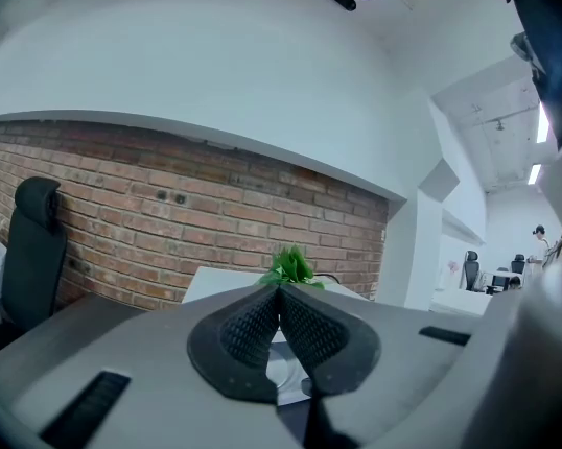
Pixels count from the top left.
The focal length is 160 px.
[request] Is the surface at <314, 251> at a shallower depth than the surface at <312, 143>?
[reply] No
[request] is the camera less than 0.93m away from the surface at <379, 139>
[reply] Yes
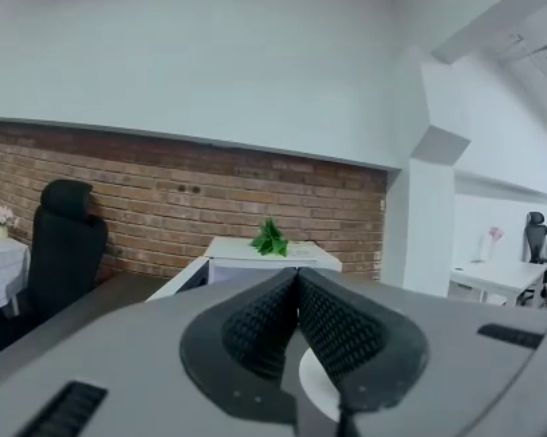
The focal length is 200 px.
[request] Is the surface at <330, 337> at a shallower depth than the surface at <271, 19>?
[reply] Yes
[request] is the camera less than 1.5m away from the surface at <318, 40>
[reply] Yes
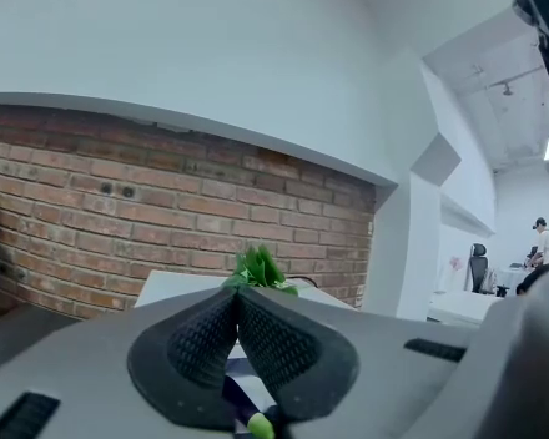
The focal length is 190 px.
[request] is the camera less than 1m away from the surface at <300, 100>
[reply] Yes
